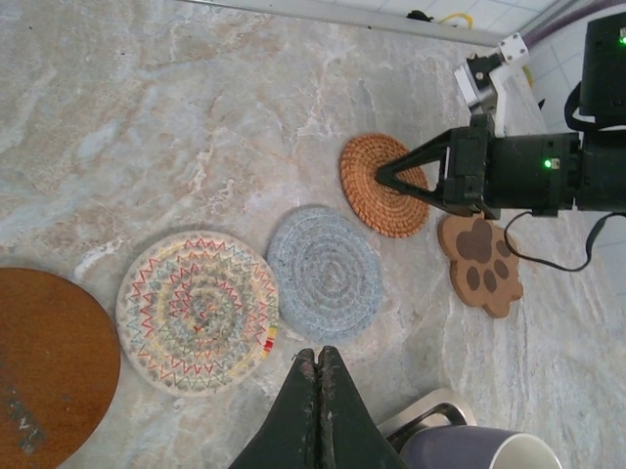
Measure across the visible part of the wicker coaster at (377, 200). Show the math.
Real size ~ 10.4 cm
Edges: (361, 135), (400, 238)
Size in the image = sqrt((400 - 361)**2 + (238 - 135)**2) = 110 px
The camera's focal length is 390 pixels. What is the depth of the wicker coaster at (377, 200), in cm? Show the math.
Depth = focal length * real size / size in the image = 390 * 10.4 / 110 = 36.9 cm
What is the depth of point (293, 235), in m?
0.300
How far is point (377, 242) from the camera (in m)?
0.346
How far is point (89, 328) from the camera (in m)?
0.212
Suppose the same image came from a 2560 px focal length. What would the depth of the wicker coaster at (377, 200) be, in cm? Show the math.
Depth = focal length * real size / size in the image = 2560 * 10.4 / 110 = 242.0 cm
